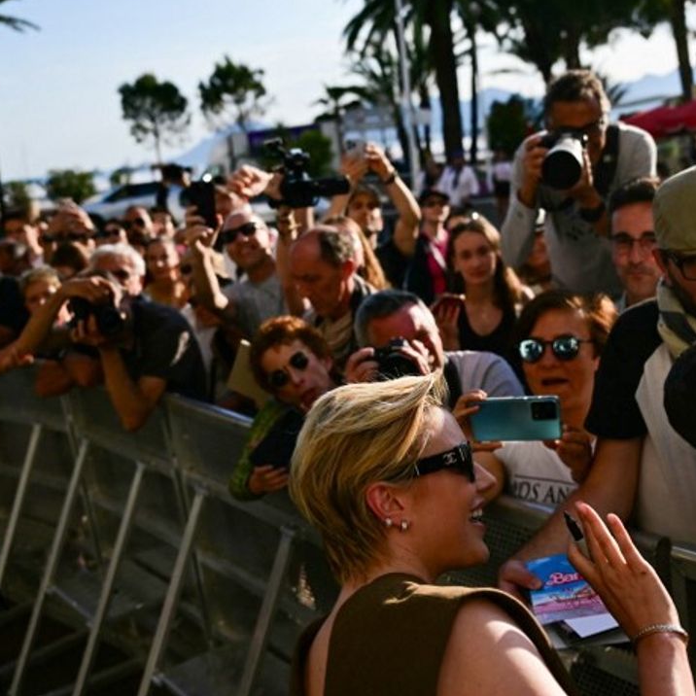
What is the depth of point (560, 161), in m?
3.764
